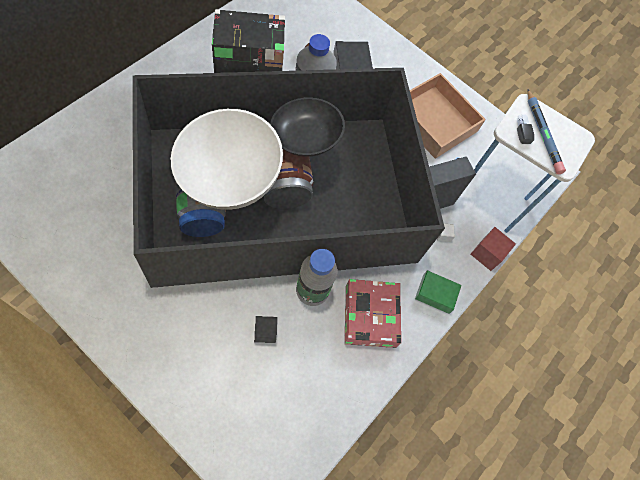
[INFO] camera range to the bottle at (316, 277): 66.0 cm.
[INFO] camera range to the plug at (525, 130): 67.6 cm.
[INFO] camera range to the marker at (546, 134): 68.0 cm.
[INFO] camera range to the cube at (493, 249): 76.8 cm.
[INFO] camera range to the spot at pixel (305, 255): 69.7 cm.
